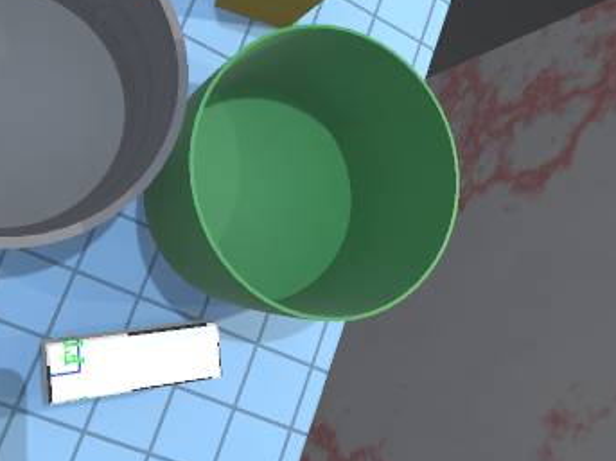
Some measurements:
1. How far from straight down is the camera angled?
26 deg
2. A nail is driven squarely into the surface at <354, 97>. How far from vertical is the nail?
88 deg
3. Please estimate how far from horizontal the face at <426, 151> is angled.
89 deg
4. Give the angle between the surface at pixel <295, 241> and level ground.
0 deg
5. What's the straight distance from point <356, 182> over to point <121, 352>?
104 millimetres
